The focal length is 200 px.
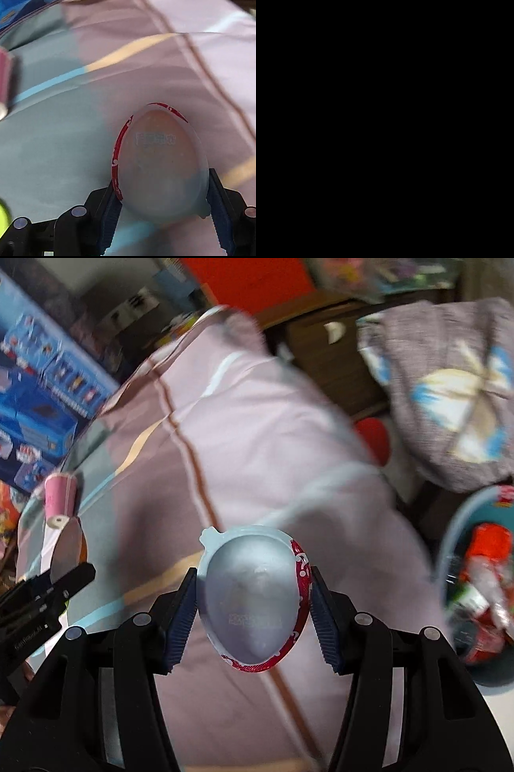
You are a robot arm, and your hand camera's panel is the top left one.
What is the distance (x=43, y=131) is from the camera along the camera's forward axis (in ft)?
0.72

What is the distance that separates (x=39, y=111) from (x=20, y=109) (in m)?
0.03

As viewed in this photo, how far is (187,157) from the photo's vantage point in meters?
0.10

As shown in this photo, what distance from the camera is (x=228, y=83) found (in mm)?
228

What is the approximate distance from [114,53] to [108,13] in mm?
97

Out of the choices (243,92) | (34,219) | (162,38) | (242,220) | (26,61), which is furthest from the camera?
(26,61)

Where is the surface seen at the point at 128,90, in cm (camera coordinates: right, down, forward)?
(0.0, -4.5, 23.9)

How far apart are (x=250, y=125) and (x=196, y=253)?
154mm

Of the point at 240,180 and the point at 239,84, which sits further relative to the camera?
the point at 239,84

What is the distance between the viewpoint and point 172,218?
0.303 feet

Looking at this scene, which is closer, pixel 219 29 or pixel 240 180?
pixel 240 180

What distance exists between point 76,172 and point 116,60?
0.15m

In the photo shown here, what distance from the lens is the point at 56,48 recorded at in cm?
27.6

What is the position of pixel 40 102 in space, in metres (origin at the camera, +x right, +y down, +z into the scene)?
(-0.113, -0.031, 0.241)

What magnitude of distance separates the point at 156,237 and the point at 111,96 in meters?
0.16

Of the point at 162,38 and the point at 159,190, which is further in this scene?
the point at 162,38

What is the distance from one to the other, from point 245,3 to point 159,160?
505 millimetres

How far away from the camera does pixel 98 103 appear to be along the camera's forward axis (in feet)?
0.76

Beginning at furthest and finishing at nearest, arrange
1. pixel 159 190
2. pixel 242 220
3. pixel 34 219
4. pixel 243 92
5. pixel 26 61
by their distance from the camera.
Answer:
1. pixel 26 61
2. pixel 243 92
3. pixel 34 219
4. pixel 159 190
5. pixel 242 220

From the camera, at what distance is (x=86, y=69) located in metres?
0.26

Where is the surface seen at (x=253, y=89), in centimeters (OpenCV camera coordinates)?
(15.6, -4.9, 21.6)

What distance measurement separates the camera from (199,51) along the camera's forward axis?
0.789 ft

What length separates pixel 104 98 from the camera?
236 millimetres
